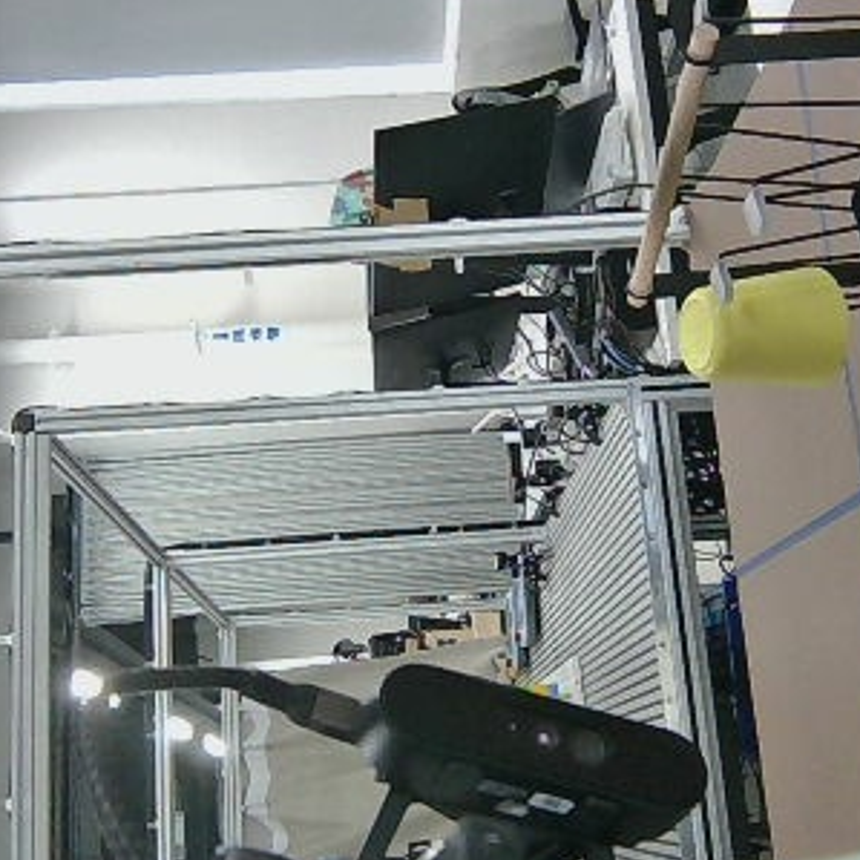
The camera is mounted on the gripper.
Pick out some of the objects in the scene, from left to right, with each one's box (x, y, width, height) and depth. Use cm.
black computer monitor: [374, 95, 184, 126], 228.3 cm
yellow cup: [679, 267, 172, 118], 80.0 cm

